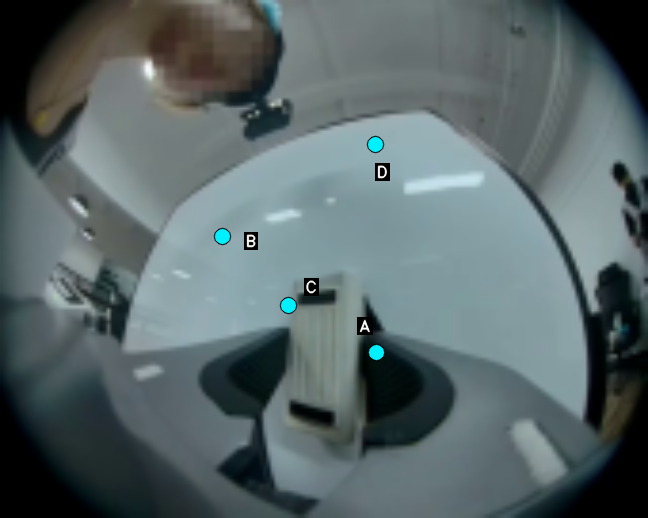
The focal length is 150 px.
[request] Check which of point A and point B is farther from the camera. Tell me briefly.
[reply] Point B, by depth.
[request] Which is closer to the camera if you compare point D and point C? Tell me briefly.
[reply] Point C is nearer.
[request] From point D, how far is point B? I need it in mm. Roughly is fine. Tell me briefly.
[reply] Around 357 mm.
